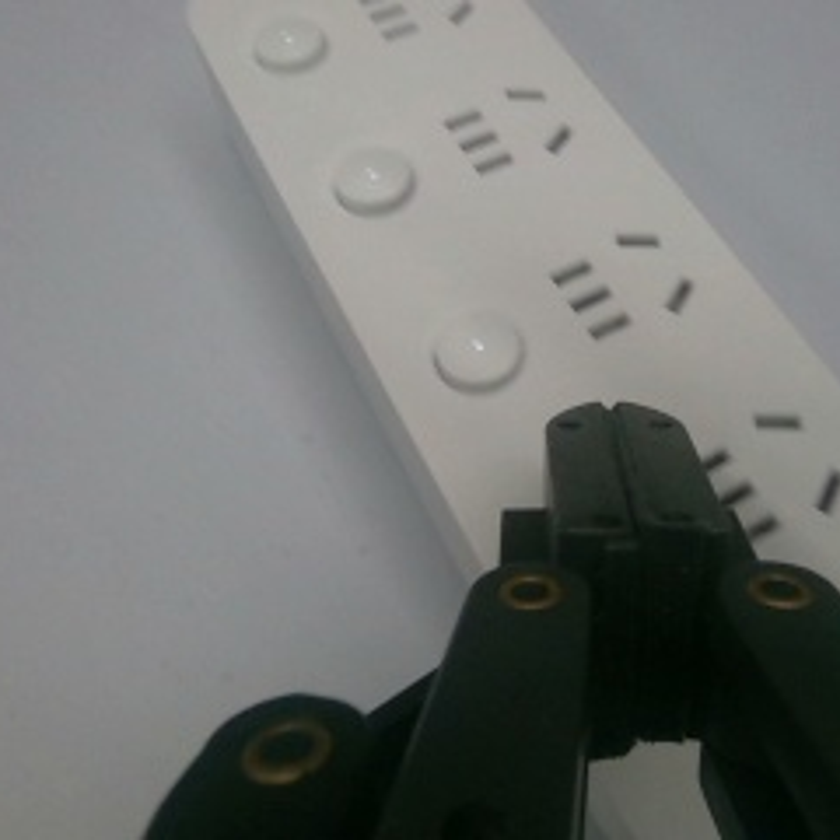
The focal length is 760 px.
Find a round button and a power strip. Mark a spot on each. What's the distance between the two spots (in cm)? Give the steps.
Round button: at (481, 344), depth ≈ 12.7 cm
Power strip: at (537, 288), depth ≈ 13.3 cm
Gap in the image plane ≈ 1.4 cm
Depth gap = 13.3 - 12.7 = 0.6 cm
Straight-line distance = √(gap in the image plane² + depth gap²) = √(1.4² + 0.6²) = 1.5 cm
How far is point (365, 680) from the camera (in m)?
0.135
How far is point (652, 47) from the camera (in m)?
0.207
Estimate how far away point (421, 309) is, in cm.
13.1
